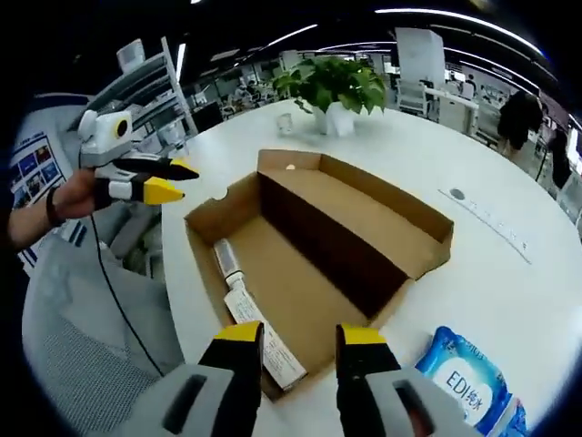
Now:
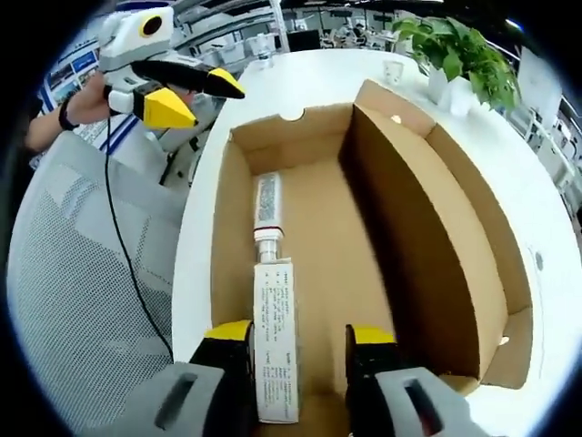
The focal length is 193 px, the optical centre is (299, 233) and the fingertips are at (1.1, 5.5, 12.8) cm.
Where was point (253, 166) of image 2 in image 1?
[206, 240]
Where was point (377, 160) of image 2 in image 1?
[288, 203]
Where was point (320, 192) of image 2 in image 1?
[259, 241]
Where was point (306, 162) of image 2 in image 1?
[241, 225]
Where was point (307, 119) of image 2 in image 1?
[231, 194]
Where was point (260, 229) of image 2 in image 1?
[228, 277]
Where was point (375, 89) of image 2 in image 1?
[268, 154]
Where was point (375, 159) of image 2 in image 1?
[287, 203]
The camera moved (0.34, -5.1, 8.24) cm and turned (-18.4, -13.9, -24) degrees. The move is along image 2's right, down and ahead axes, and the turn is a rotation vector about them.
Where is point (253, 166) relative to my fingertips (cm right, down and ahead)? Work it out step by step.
Match in image 1: (206, 240)
Lens distortion: too large to triangulate
Depth ~ 24.5 cm
Right of the camera ~ -6.3 cm
Down from the camera ~ -9.2 cm
Offset = (right, down, depth) - fingertips = (-6.3, -9.2, 24.5) - (1.1, 5.5, 12.8) = (-7.4, -14.7, 11.7) cm
Is that point where the fingertips would close? no
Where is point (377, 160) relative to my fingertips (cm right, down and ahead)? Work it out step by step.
Match in image 1: (288, 203)
Lens distortion: too large to triangulate
Depth ~ 17.7 cm
Right of the camera ~ 8.1 cm
Down from the camera ~ -7.5 cm
Offset = (right, down, depth) - fingertips = (8.1, -7.5, 17.7) - (1.1, 5.5, 12.8) = (7.0, -13.0, 4.9) cm
Is that point where the fingertips would close? no
